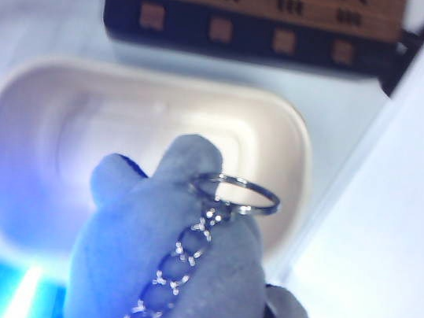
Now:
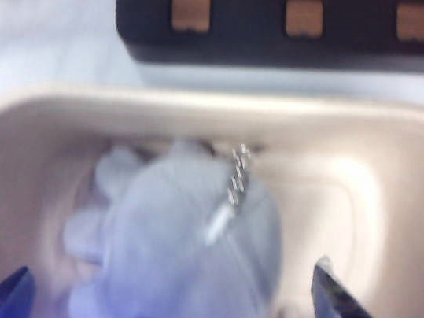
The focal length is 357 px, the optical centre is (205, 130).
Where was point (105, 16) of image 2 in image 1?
[92, 5]
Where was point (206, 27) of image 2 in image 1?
[161, 28]
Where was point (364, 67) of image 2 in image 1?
[257, 63]
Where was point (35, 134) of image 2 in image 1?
[46, 81]
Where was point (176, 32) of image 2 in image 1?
[142, 28]
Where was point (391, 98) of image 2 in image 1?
[272, 85]
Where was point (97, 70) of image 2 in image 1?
[84, 41]
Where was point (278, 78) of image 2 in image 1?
[204, 63]
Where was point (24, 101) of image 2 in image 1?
[49, 61]
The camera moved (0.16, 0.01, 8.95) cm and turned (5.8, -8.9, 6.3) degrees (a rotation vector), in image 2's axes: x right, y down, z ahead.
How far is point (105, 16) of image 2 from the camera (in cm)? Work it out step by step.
Match in image 1: (92, 5)
Lens distortion: small
With the camera's turn undone = (92, 5) rotated by (-5.8, 8.9, -6.3) degrees = (143, 57)
Shift in y = 57 - 16 = 41 px
Pixels from centre = 57 - 130 = -73 px
Depth = (focal length · move down - pixels from centre · move ahead) / shift = (357 · 0.01 - (-73) · 8.95) / 41 = (3.57 - (-653.35)) / 41 = 656.92 / 41 = 16.0 cm
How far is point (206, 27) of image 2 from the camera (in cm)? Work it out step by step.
Match in image 1: (161, 28)
Lens distortion: small
With the camera's turn undone = (161, 28) rotated by (-5.8, 8.9, -6.3) degrees = (208, 69)
Shift in y = 69 - 27 = 42 px
Pixels from centre = 69 - 130 = -61 px
Depth = (focal length · move down - pixels from centre · move ahead) / shift = (357 · 0.01 - (-61) · 8.95) / 42 = (3.57 - (-545.95)) / 42 = 549.52 / 42 = 13.1 cm
